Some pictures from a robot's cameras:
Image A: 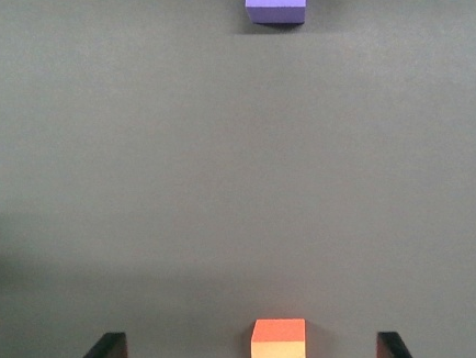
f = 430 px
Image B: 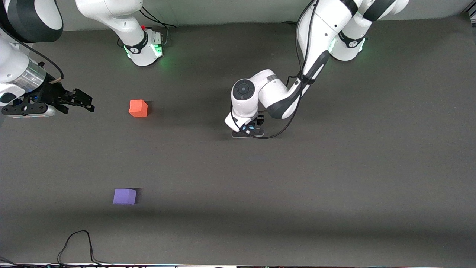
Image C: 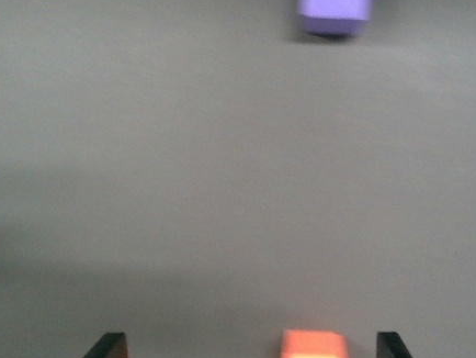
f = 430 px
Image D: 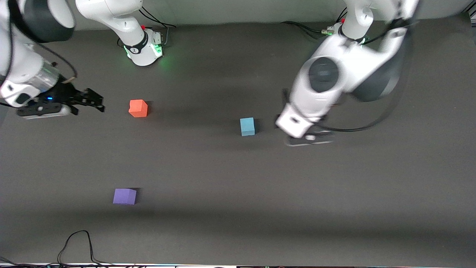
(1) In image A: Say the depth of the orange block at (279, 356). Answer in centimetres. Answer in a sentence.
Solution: I'd say 46.3 cm.
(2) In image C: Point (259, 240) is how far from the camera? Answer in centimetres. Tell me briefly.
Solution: 50.8 cm, roughly.
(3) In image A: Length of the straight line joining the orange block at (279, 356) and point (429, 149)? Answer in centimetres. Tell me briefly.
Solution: Estimated: 29.0 cm.
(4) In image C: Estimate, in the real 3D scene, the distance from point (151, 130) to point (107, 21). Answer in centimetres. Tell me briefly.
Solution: Roughly 13.7 cm.
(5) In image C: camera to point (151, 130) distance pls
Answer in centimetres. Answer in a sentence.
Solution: It's 52.0 cm away.
